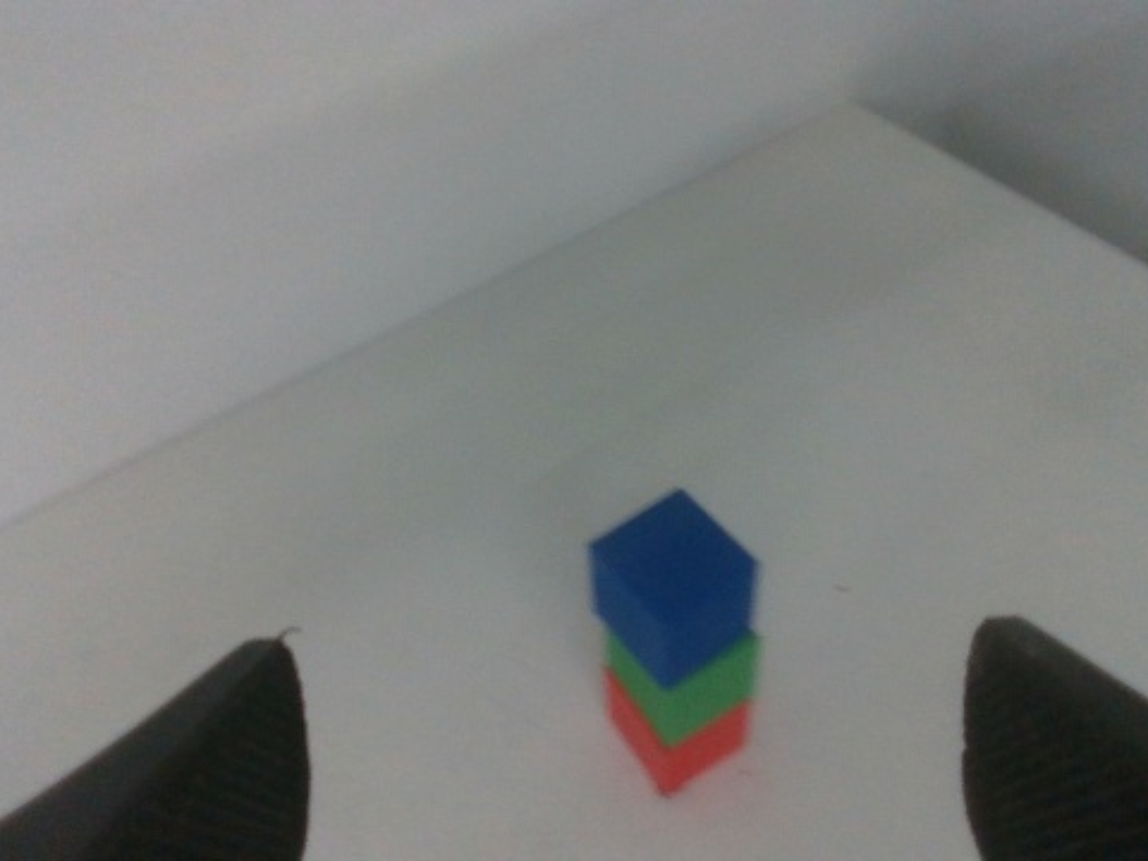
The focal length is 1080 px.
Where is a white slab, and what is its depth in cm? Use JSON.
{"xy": [986, 431], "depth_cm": 65.1}
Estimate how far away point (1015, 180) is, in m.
1.04
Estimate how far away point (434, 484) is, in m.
0.66
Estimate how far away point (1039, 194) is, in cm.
102.7
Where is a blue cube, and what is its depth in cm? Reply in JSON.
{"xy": [673, 570], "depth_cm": 42.9}
